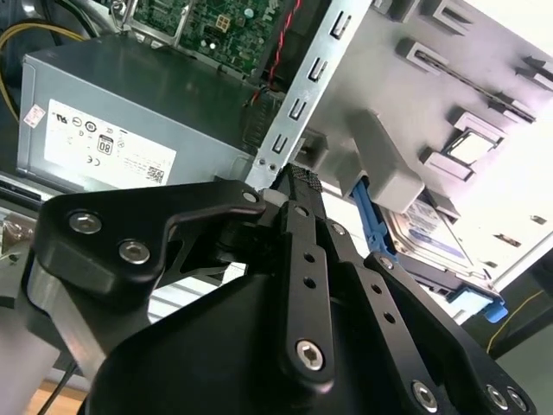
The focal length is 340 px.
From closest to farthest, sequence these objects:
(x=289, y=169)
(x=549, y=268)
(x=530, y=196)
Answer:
(x=289, y=169) → (x=530, y=196) → (x=549, y=268)

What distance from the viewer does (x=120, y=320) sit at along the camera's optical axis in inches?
2.67

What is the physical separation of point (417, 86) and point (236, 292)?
0.320 metres

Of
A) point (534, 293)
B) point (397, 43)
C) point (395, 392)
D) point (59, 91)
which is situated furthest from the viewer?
point (534, 293)

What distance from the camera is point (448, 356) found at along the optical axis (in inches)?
3.53

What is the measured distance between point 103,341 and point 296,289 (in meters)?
0.040

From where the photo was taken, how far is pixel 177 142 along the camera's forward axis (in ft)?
0.686

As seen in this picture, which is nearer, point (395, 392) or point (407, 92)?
point (395, 392)

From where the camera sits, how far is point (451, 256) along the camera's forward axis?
0.284 m

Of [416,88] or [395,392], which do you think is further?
[416,88]

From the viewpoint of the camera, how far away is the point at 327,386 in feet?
0.196

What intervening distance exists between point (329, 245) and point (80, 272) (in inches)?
2.95

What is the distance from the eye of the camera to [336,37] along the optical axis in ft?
0.525

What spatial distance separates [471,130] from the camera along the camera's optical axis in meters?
0.339

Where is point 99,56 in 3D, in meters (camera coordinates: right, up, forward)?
(-0.116, 0.099, 0.226)

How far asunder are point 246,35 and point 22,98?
183 millimetres

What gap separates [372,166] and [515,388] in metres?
0.198

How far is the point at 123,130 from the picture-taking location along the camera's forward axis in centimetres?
20.6

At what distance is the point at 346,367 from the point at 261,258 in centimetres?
4.5

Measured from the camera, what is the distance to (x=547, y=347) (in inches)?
64.13

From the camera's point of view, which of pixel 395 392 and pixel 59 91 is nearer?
pixel 395 392

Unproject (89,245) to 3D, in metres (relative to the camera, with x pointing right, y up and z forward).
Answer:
(-0.036, -0.008, 0.067)

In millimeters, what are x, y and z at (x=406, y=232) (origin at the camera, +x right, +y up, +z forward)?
(108, -21, 281)
